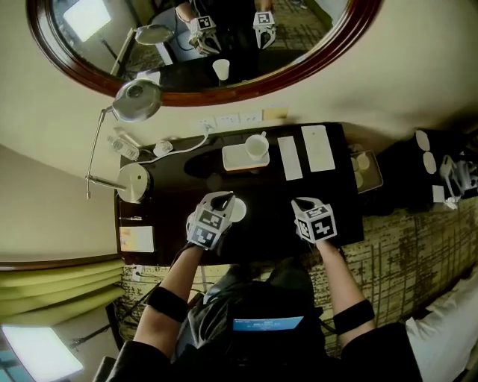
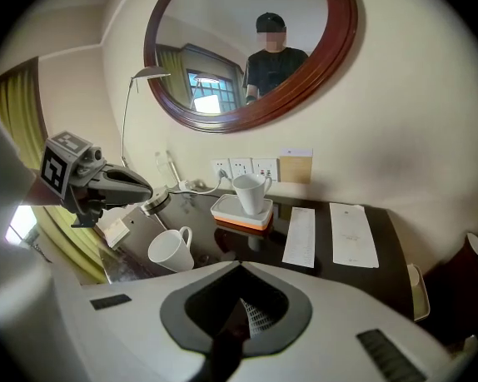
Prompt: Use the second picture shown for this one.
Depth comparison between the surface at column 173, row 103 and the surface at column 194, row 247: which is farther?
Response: The surface at column 173, row 103.

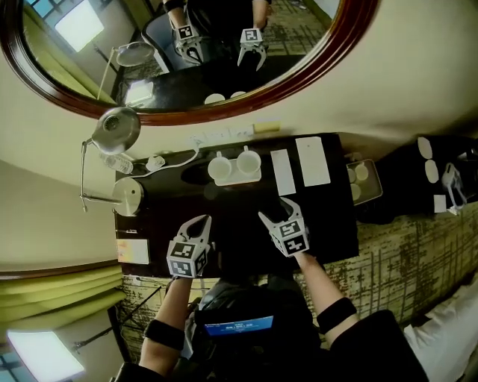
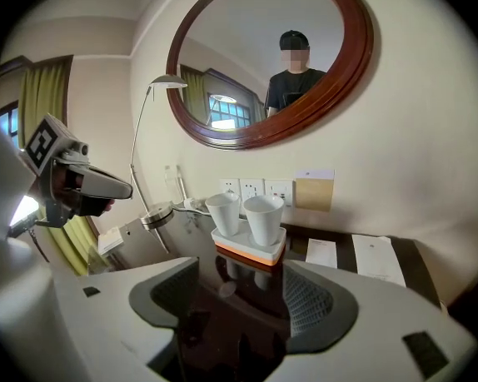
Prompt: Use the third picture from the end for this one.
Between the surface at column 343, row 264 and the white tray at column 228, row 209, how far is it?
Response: 33.3 centimeters.

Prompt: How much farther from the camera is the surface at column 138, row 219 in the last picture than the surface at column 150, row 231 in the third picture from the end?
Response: 13.5 centimeters.

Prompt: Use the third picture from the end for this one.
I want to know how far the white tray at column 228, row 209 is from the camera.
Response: 38.1 centimeters.

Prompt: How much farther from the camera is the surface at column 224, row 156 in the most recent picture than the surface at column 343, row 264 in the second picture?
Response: 25.3 centimeters.

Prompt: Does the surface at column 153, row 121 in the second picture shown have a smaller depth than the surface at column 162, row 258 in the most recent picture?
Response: Nope.

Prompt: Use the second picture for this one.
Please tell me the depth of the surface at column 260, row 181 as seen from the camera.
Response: 32.8 centimeters.

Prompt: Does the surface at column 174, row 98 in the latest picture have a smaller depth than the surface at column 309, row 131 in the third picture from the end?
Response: Nope.

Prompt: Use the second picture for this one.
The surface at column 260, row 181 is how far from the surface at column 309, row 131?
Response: 19.8 centimeters.

